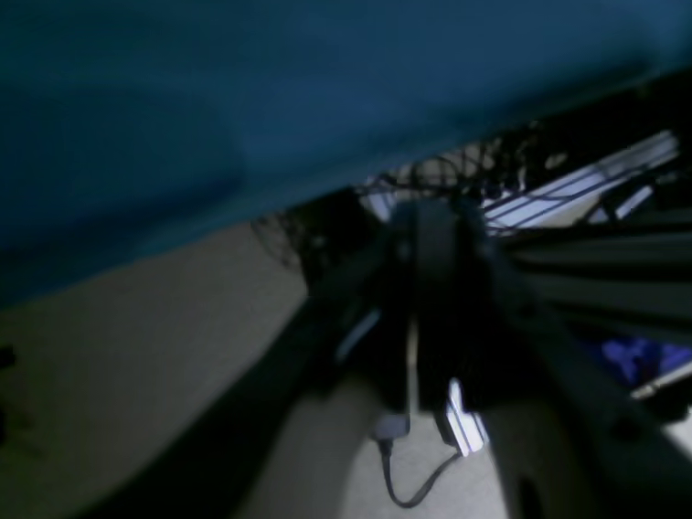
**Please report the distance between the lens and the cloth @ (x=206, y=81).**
Depth: 18.9 centimeters.

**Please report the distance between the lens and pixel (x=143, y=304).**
Depth: 95.2 centimeters.

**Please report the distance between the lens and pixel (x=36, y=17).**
Depth: 18.4 centimeters.

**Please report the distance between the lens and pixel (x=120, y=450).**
Depth: 94.1 centimeters.

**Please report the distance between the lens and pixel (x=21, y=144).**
Depth: 18.3 centimeters.

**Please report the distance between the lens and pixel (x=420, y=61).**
Depth: 19.7 centimeters.

